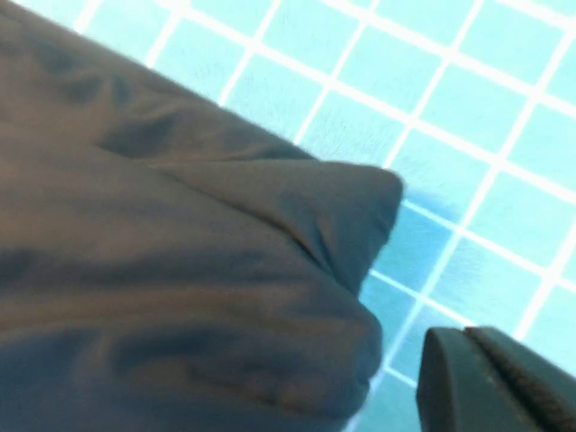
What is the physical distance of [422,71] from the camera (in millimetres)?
297

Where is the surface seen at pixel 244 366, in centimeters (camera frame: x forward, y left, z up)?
(27.0, 2.2, -7.5)

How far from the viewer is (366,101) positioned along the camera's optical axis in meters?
0.298

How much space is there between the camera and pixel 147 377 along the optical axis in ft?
0.883

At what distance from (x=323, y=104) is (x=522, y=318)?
0.491 feet

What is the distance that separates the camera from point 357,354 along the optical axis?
0.266 m

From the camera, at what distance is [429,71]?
0.296 metres

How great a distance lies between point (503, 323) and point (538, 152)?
8.9 cm

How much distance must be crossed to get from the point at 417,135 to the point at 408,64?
3.9 centimetres

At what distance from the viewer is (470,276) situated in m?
0.280

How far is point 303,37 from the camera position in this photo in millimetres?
307

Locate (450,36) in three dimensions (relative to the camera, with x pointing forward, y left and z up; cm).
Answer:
(29.7, -8.6, 9.6)

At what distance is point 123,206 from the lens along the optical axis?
0.278 metres

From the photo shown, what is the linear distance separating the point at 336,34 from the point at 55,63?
15.9 centimetres

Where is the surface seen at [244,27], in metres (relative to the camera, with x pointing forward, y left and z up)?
(0.312, 0.025, 0.107)

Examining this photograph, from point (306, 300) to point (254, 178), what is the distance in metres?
0.066

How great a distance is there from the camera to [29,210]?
11.09 inches

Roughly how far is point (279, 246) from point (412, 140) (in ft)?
0.304
